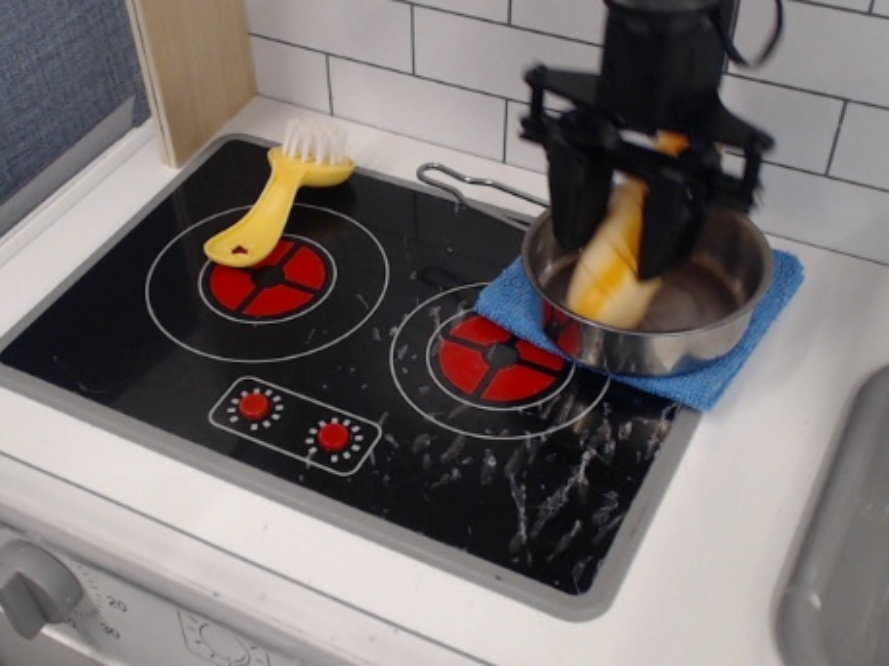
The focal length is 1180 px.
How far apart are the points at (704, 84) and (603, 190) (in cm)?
6.1
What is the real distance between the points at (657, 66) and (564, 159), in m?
0.056
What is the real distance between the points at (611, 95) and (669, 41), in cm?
3.3
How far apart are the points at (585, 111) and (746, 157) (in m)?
0.068
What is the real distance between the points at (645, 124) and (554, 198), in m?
0.054
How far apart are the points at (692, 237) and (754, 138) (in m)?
0.057
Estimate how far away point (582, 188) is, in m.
0.458
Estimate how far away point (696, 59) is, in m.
0.418
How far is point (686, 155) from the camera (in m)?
0.423
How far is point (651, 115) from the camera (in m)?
0.418
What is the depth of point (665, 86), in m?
0.409
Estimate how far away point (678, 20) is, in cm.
39.4
